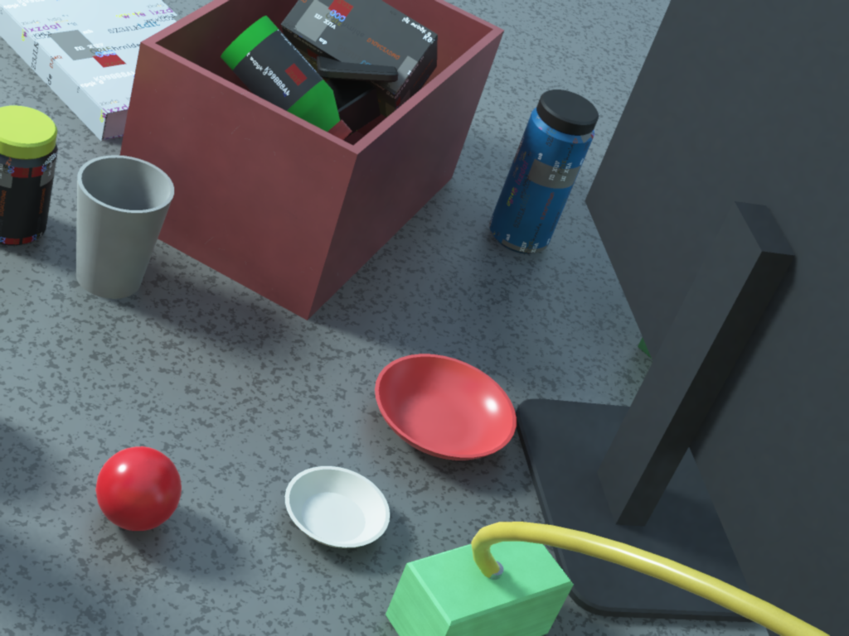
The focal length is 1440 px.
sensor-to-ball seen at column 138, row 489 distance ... 948 mm.
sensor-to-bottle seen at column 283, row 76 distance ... 1171 mm.
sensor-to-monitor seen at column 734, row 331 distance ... 990 mm.
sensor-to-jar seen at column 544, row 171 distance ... 1308 mm.
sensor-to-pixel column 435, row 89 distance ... 1220 mm.
